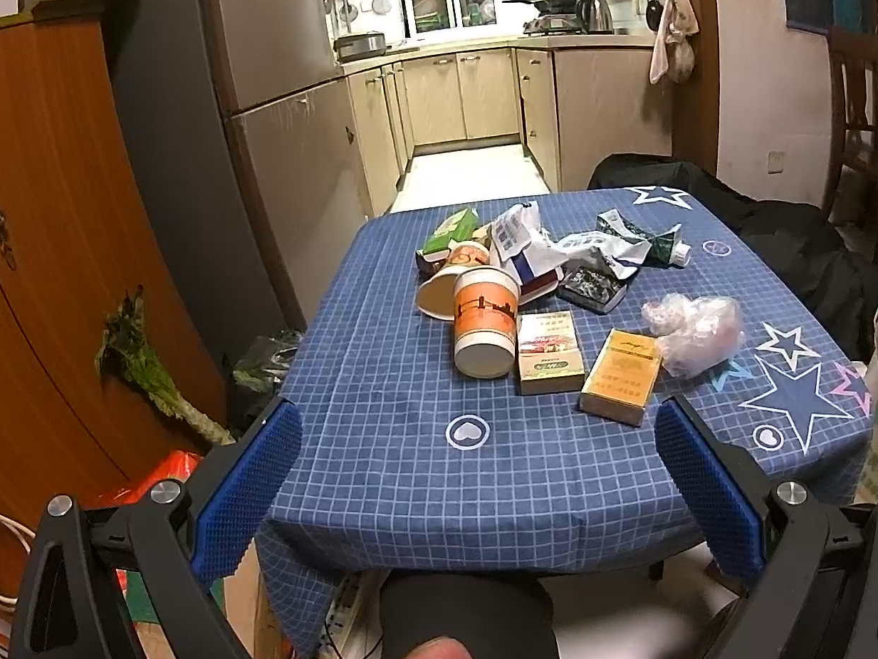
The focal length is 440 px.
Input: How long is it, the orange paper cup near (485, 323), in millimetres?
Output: close to 107 millimetres
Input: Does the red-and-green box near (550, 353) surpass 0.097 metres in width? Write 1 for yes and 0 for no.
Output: 0
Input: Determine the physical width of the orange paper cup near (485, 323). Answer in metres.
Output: Around 0.057 metres, I'd say.
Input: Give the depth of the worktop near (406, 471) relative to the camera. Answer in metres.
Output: 0.314 metres.
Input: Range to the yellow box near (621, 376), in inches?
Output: About 13.5 inches from the camera.
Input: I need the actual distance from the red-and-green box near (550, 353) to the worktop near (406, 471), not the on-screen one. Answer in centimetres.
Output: The distance is about 16.1 centimetres.
